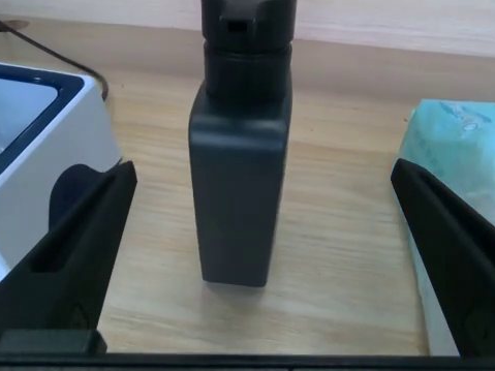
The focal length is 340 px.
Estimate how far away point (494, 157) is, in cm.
14.2
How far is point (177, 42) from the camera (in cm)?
40.0
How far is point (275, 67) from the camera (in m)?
0.102
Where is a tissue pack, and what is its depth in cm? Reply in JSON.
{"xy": [491, 195], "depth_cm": 13.6}
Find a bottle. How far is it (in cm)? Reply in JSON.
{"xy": [242, 176], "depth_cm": 11.3}
